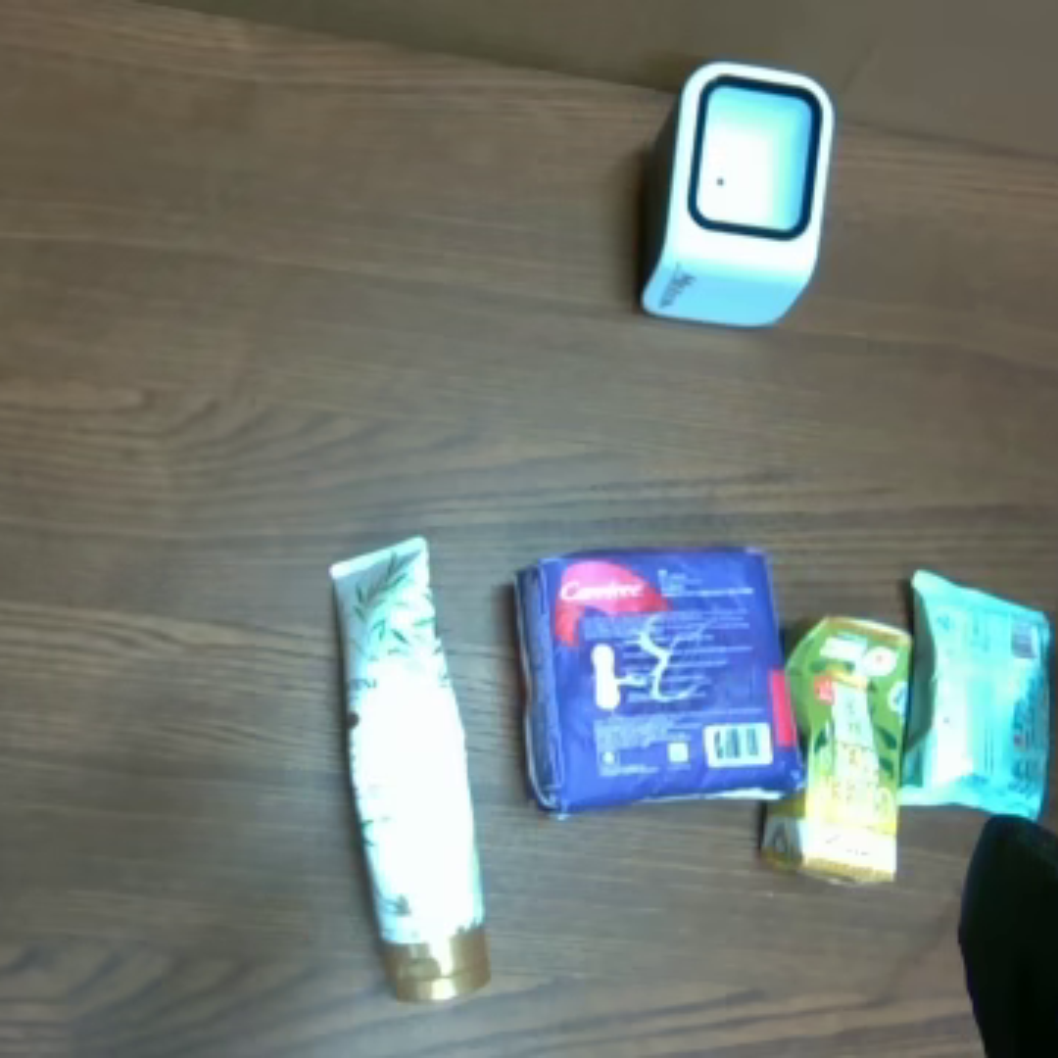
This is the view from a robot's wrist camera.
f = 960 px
As far as I can tell, the pale green tissue packet at (977, 762) is 51.2 cm from the camera.
